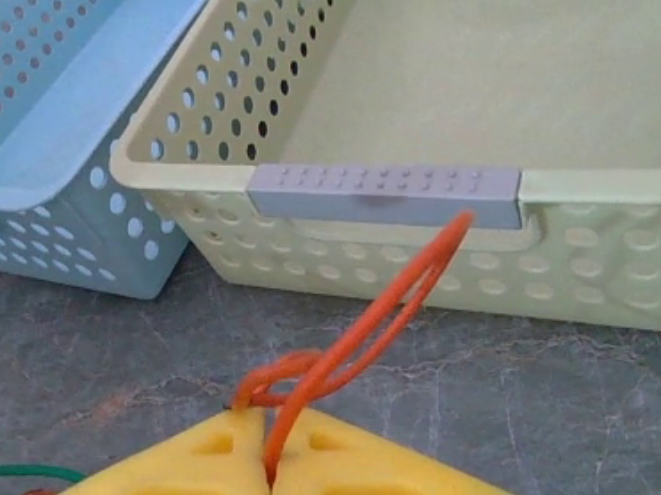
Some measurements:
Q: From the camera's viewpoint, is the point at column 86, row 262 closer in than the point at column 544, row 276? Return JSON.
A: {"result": false}
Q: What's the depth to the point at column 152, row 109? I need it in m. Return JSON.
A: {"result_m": 0.257}
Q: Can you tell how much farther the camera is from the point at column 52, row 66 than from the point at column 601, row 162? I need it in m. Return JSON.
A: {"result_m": 0.185}
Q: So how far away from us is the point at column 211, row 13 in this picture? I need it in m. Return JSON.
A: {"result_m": 0.288}
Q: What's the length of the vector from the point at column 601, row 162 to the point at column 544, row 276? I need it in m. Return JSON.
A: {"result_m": 0.082}
